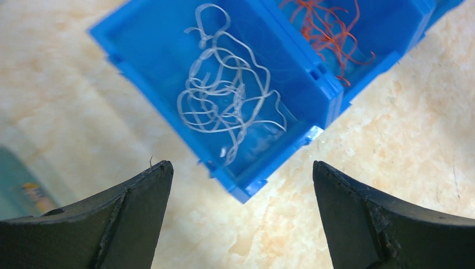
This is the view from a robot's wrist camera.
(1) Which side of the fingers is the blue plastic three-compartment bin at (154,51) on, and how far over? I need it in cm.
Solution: 11.3 centimeters to the left
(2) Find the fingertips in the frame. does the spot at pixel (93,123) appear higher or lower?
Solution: higher
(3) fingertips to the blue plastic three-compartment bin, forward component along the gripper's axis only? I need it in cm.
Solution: 20.0 centimeters
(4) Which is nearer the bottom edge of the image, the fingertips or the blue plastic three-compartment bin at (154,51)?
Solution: the fingertips
